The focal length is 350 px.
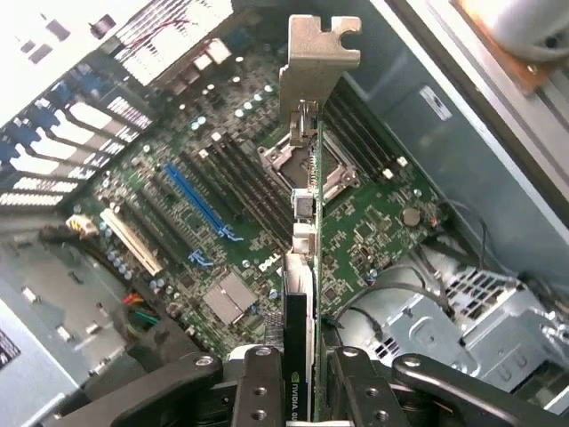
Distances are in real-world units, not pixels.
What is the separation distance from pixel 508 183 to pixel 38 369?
36.3cm

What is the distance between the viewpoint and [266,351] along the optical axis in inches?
4.22

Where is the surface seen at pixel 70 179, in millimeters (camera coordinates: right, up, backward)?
(-212, 38, -345)

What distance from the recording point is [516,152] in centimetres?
23.7

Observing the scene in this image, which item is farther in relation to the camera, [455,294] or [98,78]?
[455,294]

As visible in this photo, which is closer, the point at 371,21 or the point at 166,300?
the point at 371,21

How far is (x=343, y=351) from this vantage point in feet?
0.359

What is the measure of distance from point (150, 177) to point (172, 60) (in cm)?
12.2

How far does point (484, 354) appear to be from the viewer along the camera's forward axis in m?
0.311

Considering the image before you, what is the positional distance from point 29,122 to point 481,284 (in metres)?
0.429

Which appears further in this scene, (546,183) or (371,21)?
(371,21)

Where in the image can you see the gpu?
(304, 223)

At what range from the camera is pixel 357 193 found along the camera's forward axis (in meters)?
0.386

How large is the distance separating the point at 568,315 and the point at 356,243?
0.632 ft

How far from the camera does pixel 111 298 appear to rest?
345 millimetres

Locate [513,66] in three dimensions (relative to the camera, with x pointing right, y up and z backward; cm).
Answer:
(26.9, 17.7, -40.5)

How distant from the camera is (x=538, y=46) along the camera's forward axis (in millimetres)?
395

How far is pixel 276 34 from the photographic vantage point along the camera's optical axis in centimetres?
37.9

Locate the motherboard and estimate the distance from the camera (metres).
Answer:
(378, 227), 0.388 metres
